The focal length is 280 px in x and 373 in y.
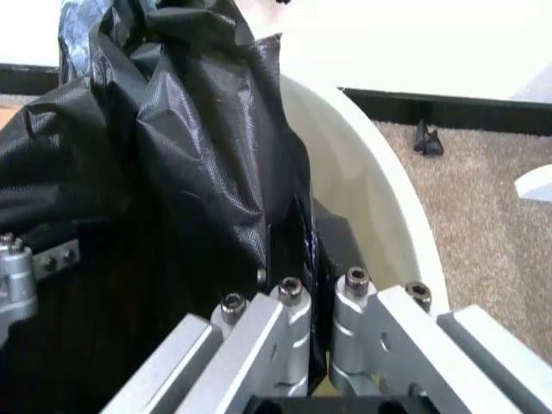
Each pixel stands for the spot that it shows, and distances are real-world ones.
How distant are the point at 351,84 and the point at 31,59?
0.585 meters

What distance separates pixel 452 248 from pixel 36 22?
2.394 feet

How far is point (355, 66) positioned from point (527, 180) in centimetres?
31.8

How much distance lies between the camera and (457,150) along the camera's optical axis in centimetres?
50.3

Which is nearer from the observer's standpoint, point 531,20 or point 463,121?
point 531,20

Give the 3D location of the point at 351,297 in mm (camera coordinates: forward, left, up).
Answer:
(88, -25, -21)

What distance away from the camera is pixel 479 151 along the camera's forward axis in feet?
1.651

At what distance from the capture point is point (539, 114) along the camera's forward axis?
0.487 m

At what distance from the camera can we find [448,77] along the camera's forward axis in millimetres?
458

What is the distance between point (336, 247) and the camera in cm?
10.4

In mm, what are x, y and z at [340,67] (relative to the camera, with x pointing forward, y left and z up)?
(469, -115, 178)

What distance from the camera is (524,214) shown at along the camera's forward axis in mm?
454

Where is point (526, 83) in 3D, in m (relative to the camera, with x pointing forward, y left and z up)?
(0.450, -0.416, 0.153)

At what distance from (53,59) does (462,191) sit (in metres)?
0.752

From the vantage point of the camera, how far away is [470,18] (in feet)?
1.287

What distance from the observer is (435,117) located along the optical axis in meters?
0.510

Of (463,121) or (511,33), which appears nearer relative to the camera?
(511,33)

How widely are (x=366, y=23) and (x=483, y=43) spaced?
0.177m

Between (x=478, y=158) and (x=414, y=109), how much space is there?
13.2 centimetres

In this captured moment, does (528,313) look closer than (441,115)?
Yes

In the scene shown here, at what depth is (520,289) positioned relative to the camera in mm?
405
